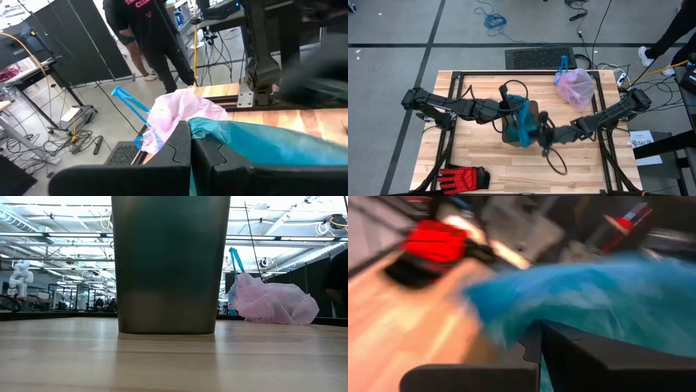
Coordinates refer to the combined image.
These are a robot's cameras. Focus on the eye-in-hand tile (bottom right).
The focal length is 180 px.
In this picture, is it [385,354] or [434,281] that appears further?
[434,281]

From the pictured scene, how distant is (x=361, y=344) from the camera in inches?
10.68

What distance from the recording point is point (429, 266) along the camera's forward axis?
0.356 m

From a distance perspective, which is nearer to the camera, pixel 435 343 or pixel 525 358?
pixel 525 358

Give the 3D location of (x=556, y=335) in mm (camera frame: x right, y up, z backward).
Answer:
(15, -18, -79)

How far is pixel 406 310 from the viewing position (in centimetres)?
34.3

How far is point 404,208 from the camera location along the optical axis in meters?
0.508

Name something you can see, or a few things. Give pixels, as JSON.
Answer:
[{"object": "teal bag", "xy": [565, 312]}]

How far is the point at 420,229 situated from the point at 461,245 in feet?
0.343

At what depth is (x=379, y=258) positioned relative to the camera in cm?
37.9

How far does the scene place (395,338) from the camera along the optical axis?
0.992ft

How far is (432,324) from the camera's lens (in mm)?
353

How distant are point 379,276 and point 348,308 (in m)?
0.087

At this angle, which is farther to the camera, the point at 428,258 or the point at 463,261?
the point at 463,261

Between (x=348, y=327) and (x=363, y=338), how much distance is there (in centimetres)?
2.7

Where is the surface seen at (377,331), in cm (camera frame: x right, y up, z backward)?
(-24.5, -6.2, -29.3)

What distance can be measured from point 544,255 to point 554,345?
48.4 centimetres

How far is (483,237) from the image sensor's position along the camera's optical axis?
545 mm
